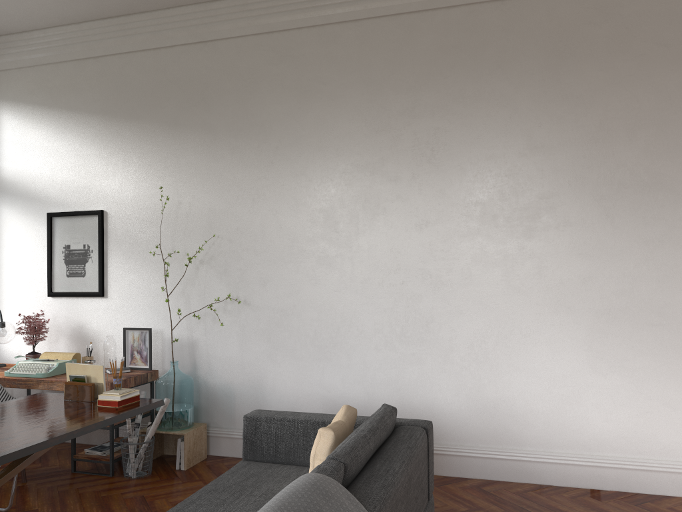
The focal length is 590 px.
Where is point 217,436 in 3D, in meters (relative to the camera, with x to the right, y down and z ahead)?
(-1.08, 1.47, 5.17)

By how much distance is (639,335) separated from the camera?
422 cm

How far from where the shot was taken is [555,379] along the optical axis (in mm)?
4378

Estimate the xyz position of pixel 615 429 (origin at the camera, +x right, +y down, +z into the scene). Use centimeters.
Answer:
(198, 115, 426)

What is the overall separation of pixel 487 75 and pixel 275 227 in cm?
210

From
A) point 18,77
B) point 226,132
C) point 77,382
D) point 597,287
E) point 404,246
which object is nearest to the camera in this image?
point 77,382

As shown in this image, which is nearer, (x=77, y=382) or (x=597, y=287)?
(x=77, y=382)

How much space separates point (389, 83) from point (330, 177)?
890mm

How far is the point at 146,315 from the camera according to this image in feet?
17.8

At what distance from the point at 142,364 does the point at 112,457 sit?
851 millimetres

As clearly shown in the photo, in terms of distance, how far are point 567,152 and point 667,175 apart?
0.69 metres

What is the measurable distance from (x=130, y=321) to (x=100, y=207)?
3.67 feet

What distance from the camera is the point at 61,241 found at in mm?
5687

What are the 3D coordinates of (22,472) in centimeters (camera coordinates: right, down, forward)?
(-244, 156, 453)

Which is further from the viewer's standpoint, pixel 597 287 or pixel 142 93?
pixel 142 93

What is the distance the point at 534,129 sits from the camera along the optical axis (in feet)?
14.6

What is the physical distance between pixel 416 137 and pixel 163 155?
7.61 feet

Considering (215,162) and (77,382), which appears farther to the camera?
(215,162)

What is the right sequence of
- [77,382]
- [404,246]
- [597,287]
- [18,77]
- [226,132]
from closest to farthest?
[77,382] < [597,287] < [404,246] < [226,132] < [18,77]

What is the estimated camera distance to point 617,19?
427 centimetres

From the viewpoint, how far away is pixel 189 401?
16.2 feet

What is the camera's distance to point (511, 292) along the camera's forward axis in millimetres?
4475

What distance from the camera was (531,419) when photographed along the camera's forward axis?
443 cm
